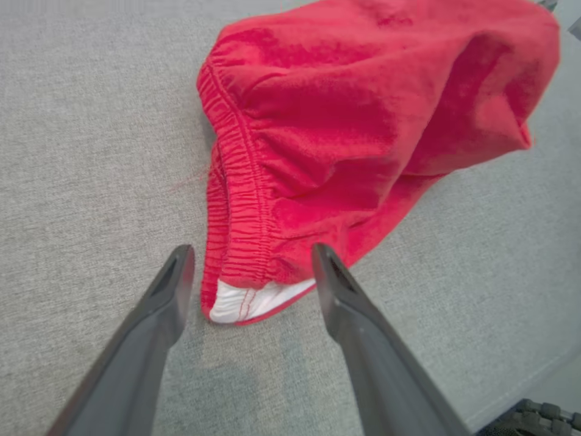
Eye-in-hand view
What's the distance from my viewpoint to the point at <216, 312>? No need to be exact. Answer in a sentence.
The camera is separated from the point at <216, 312> by 0.13m.
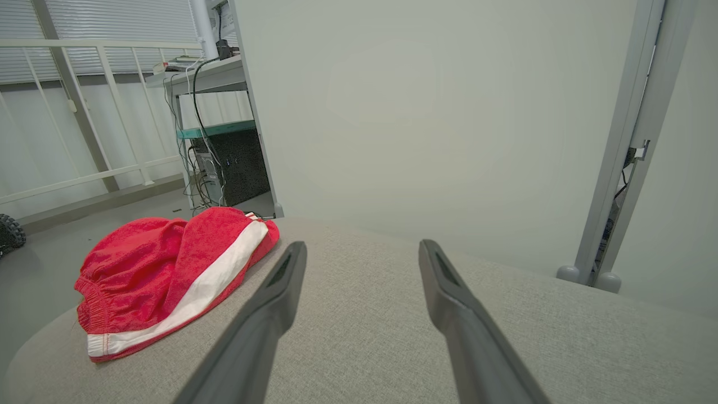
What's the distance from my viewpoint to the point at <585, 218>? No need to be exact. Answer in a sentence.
The camera is separated from the point at <585, 218> by 0.52m.
